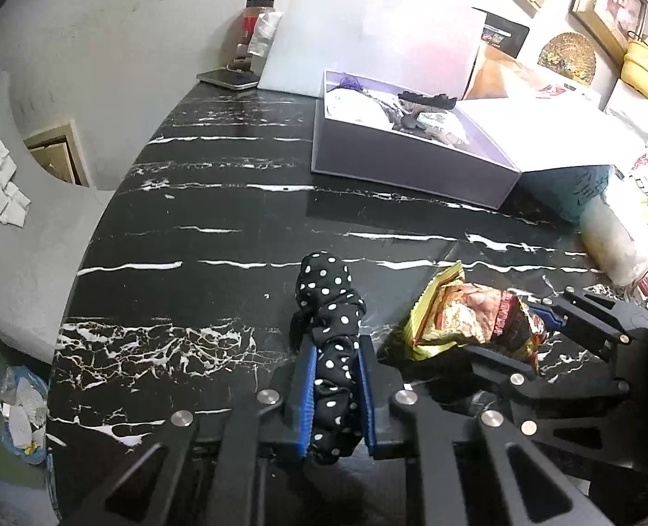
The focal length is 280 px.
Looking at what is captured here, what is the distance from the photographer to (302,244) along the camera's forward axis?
204mm

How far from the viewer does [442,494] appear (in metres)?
0.040

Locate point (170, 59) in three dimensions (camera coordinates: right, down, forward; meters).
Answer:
(-0.374, -0.486, 0.470)

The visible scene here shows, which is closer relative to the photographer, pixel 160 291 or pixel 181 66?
pixel 160 291

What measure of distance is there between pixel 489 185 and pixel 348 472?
30.2 centimetres

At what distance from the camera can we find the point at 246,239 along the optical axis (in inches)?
7.79

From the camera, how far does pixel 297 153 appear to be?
0.286 metres

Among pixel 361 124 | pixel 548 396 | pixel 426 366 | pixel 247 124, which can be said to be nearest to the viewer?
pixel 548 396

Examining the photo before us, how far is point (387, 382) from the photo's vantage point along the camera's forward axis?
0.087 metres

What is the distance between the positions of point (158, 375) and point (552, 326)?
232 mm

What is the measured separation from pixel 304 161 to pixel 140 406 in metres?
0.255

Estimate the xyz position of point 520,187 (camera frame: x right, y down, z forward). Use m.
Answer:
(0.235, -0.092, 0.271)

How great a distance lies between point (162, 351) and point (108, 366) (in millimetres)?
38

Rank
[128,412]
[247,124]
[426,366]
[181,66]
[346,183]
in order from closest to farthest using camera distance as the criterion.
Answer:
[128,412], [426,366], [346,183], [247,124], [181,66]

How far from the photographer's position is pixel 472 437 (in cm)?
6.0

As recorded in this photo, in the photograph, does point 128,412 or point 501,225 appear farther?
point 501,225

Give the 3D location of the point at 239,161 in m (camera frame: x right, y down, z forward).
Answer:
(-0.085, -0.100, 0.259)

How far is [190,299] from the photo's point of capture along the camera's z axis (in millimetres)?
160

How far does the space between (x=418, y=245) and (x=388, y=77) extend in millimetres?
336

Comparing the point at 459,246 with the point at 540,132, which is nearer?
the point at 459,246

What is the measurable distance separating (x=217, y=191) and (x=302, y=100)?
0.909 feet

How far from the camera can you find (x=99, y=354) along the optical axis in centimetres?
12.2

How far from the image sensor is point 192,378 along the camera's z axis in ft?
0.427
